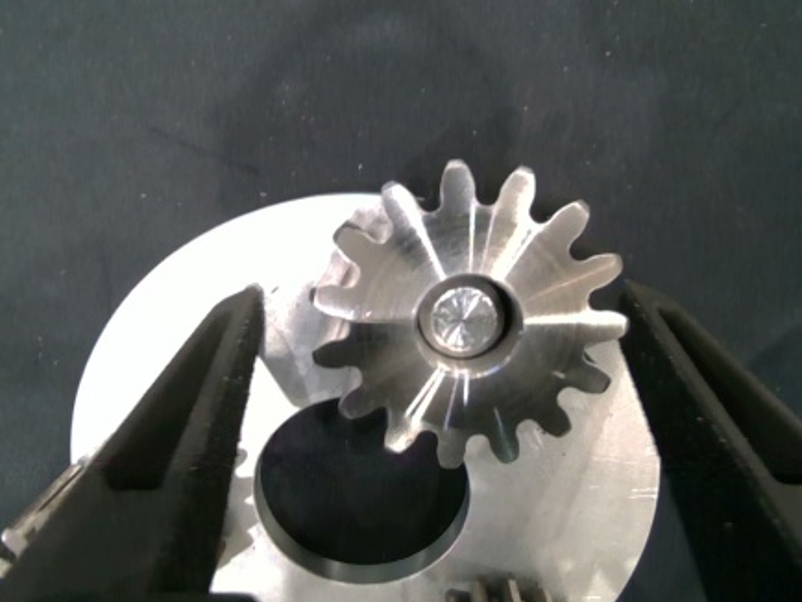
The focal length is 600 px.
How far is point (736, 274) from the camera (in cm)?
13.1
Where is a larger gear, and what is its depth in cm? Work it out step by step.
Location: (453, 288)
Opposite edges: (328, 313), (619, 313)
Size in the image = 619 - 328 = 291 px
Real size: about 5.1 cm
Depth = focal length * real size / size in the image = 600 * 5.1 / 291 = 10.5 cm
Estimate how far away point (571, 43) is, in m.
0.120
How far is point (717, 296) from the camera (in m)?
0.133
